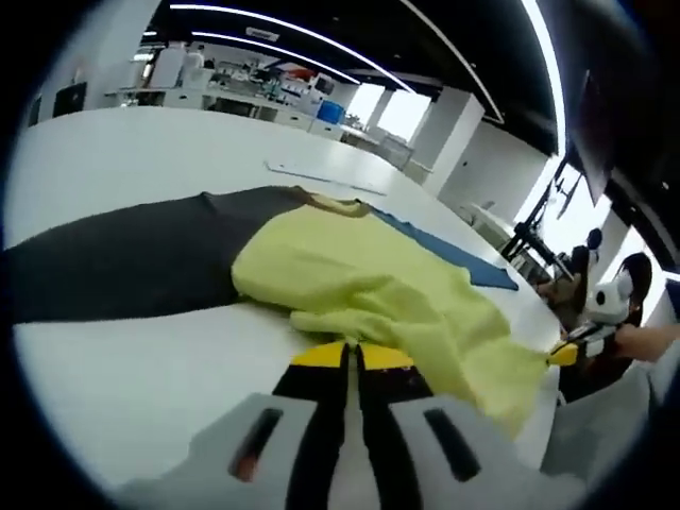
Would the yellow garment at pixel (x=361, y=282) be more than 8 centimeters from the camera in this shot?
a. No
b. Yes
b.
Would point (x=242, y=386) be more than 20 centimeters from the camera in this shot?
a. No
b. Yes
a.
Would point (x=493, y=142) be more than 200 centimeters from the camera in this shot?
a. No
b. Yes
b.
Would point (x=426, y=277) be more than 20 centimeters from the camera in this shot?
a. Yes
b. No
a.
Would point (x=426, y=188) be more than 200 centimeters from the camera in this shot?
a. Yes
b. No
a.
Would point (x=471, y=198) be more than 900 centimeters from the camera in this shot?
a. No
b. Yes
a.
